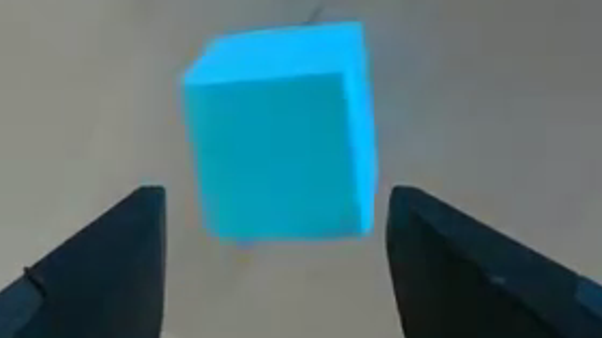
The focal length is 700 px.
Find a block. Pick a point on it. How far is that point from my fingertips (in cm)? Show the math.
Where the fingertips would meet: pixel (273, 229), depth ≈ 11.0 cm
Block: pixel (276, 80), depth ≈ 11.9 cm
Forward = object depth - fingertip depth = 11.9 - 11.0 = 0.9 cm
Right of the fingertips ≈ 0.1 cm
Down from the fingertips ≈ -2.4 cm
Total distance = sqrt(forward^2 + right^2 + down^2) = sqrt(0.9^2 + 0.1^2 + (-2.4)^2) = 2.6 cm
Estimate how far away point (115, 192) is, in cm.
16.9
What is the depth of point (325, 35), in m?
0.134
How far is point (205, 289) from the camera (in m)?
0.172
